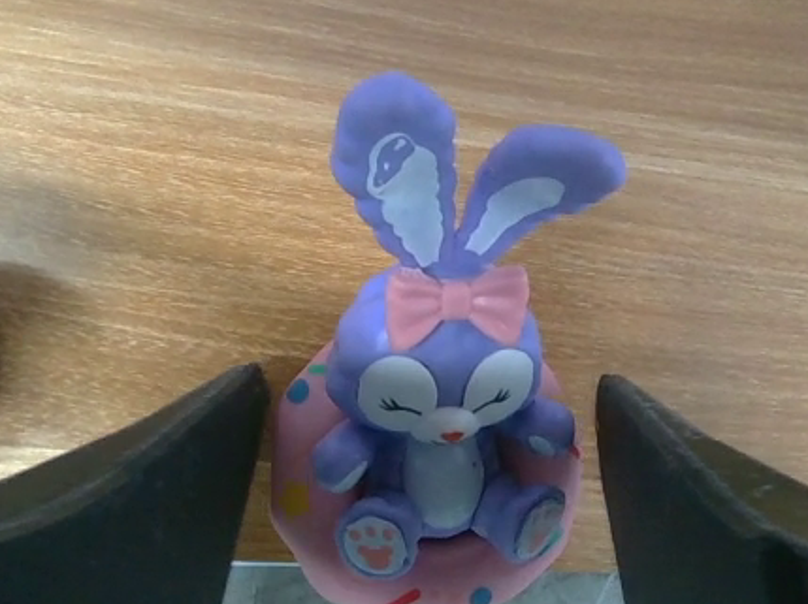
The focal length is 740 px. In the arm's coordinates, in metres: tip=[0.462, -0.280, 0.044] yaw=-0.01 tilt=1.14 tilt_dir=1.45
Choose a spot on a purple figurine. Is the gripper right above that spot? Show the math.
Purple figurine: pixel (436, 356)
Going straight down, the gripper lands at: (427, 381)
Gap right in the image ≈ -0.007 m
Gap up in the image ≈ -0.002 m
Image right, in the arm's axes = (cos(yaw), sin(yaw)) = (cos(-0.01), sin(-0.01)) = (1.000, -0.010)
Image up, in the arm's axes = (-sin(yaw), cos(yaw)) = (0.010, 1.000)
Move = gap right · image right + gap up · image up = -0.007 · (1.000, -0.010) + (-0.002) · (0.010, 1.000) = (-0.007, -0.002) m
Goal = tip + move = (0.462, -0.280) + (-0.007, -0.002) = (0.455, -0.282) m
Distance to move = √((-0.007)² + (-0.002)²) = 0.007 m
Lined up (within 0.02 m)? 0.007 < 0.02, so yes
